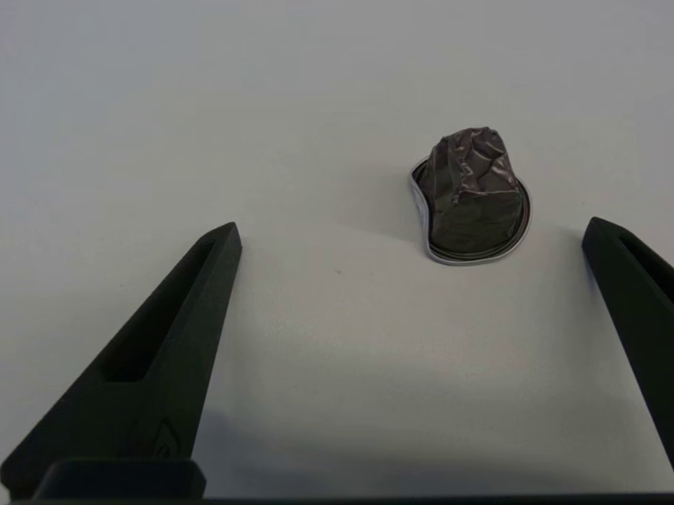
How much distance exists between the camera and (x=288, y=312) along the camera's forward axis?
0.129m

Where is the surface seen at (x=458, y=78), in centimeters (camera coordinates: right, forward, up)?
(4.1, 15.0, 5.9)

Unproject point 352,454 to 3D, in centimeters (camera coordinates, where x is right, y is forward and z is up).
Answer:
(0.4, 11.5, -5.2)

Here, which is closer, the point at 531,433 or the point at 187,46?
the point at 531,433

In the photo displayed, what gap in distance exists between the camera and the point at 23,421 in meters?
0.126

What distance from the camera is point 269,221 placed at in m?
0.139

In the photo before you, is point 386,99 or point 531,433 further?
point 386,99

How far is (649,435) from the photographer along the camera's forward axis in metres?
0.109

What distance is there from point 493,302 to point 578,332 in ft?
0.081

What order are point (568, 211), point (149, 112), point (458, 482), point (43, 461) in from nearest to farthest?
point (43, 461)
point (458, 482)
point (568, 211)
point (149, 112)

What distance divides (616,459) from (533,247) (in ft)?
0.196

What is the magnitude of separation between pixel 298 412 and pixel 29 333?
79 mm

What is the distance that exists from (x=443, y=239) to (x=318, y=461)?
6.7 cm

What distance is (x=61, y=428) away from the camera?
0.068m

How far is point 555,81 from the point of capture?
14.6 cm

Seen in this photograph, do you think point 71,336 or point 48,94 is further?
point 48,94

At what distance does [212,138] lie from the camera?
0.150 m

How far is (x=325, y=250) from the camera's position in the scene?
0.440 ft

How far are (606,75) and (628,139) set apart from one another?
2.6 centimetres

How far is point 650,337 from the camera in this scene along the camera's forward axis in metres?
0.085

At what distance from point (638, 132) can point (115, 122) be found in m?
0.170

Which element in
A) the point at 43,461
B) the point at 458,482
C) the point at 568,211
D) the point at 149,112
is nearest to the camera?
the point at 43,461

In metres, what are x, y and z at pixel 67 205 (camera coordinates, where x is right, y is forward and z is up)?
(-0.082, 0.147, 0.014)
